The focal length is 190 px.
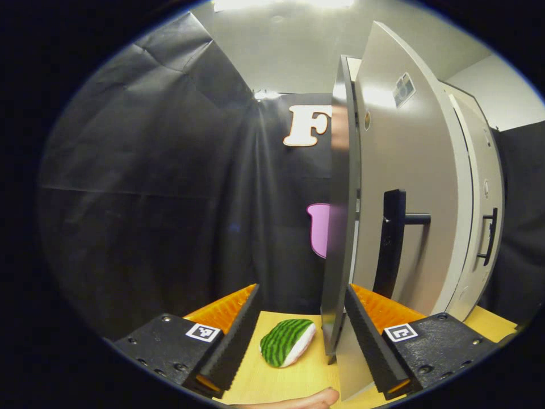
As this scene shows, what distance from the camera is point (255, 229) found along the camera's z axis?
81.3 centimetres

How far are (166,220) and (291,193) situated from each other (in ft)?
1.75

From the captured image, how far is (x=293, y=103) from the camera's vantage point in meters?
0.78

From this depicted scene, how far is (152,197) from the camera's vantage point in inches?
13.58

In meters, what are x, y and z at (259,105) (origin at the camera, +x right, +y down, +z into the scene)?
(-0.091, -0.571, 0.807)

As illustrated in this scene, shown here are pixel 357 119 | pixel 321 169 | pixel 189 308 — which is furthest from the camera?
pixel 321 169

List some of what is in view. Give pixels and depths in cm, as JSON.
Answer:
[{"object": "green striped plush", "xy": [286, 341], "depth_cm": 40.7}]

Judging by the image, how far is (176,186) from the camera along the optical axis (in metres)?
0.42

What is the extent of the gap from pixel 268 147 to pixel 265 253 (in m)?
0.56

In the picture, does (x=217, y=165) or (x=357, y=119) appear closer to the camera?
(x=357, y=119)

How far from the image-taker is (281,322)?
0.52 m

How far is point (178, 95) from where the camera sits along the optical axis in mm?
351

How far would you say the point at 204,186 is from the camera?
550 millimetres

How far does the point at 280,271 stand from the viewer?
825 mm

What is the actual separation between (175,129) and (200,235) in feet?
1.19

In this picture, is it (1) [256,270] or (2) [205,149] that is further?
(1) [256,270]

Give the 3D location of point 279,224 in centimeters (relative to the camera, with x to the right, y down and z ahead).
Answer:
(2.8, 10.0, 80.9)

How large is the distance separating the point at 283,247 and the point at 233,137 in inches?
22.99
